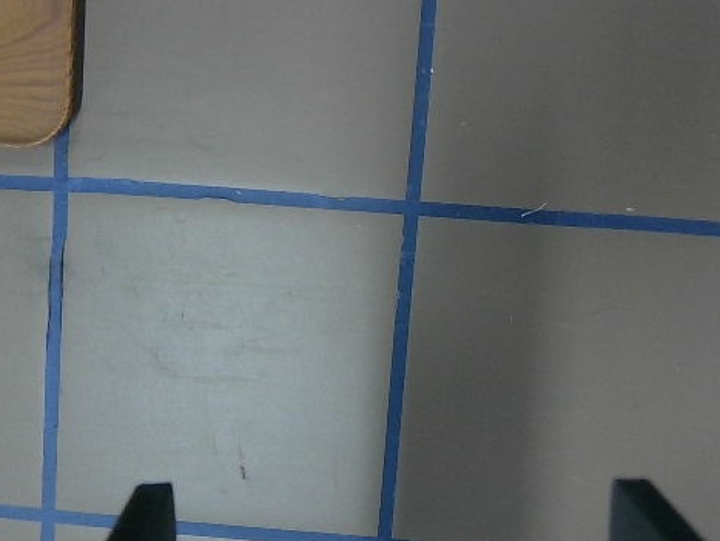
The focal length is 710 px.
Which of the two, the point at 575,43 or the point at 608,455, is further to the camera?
the point at 608,455

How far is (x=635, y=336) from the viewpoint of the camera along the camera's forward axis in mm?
495

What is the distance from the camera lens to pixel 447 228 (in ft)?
1.593

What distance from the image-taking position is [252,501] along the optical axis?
1.676ft

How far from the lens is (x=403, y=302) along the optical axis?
0.492m

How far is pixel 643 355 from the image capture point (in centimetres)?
49.7

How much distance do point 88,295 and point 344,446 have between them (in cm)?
20.8

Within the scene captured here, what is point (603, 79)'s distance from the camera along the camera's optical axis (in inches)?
18.59

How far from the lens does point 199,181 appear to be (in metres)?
0.482

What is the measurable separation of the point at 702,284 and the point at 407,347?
0.203m

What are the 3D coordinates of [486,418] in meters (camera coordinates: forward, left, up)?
(0.503, -0.087, -0.102)

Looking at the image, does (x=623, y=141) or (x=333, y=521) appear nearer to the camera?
(x=623, y=141)

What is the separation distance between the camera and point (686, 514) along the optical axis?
20.14 inches

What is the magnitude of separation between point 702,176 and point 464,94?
167 millimetres

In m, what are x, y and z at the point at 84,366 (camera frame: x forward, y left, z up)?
(0.499, 0.194, -0.067)

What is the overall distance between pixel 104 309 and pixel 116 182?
0.089m

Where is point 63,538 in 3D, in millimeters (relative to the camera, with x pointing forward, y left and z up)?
(515, 213, -193)

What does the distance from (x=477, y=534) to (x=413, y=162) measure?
264 millimetres

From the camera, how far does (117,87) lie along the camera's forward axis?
47.3 centimetres

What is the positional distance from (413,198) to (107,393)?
255 millimetres
